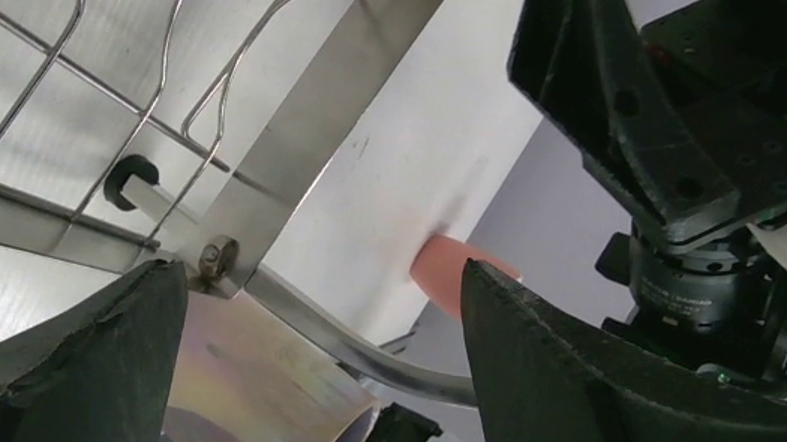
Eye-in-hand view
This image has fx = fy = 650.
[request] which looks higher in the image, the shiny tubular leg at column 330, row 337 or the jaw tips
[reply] In the image, the jaw tips appear higher than the shiny tubular leg at column 330, row 337.
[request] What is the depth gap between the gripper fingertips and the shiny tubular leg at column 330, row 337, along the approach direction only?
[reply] 2.0cm in the pointing direction.
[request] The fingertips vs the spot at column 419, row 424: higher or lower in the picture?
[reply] In the picture, the fingertips appear higher than the spot at column 419, row 424.
